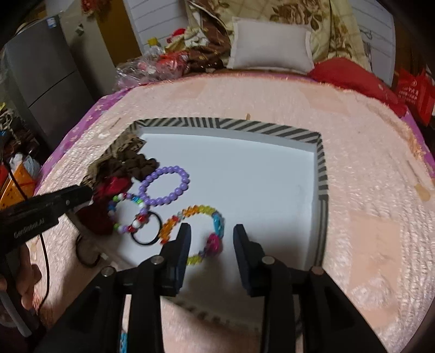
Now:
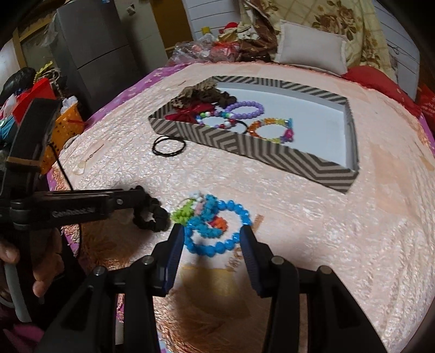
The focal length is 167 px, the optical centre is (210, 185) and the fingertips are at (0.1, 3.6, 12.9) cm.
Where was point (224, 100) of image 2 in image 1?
[139, 171]
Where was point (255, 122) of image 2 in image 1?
[169, 218]
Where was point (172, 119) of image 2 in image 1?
[81, 217]
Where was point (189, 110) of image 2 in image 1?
[101, 195]
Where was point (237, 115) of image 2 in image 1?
[151, 202]
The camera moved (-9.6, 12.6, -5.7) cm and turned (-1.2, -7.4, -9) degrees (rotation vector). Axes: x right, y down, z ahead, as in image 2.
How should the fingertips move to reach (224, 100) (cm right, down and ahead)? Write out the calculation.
Match in image 1: (139, 171)
Lens distortion: too large to triangulate
Depth ≈ 28.9 cm
Right of the camera ≈ 2.8 cm
Down from the camera ≈ -16.3 cm
Offset = (right, down, depth) - fingertips = (2.8, -16.3, 28.9) - (0.1, 3.6, 12.9) = (2.7, -19.9, 16.0) cm
Between the fingers? no
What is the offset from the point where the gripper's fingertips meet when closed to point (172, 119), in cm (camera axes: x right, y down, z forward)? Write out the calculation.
Match in image 1: (81, 217)
Lens distortion: too large to triangulate
Depth ≈ 26.3 cm
Right of the camera ≈ -6.4 cm
Down from the camera ≈ -11.3 cm
Offset = (right, down, depth) - fingertips = (-6.4, -11.3, 26.3) - (0.1, 3.6, 12.9) = (-6.5, -14.9, 13.4) cm
Between the fingers? no
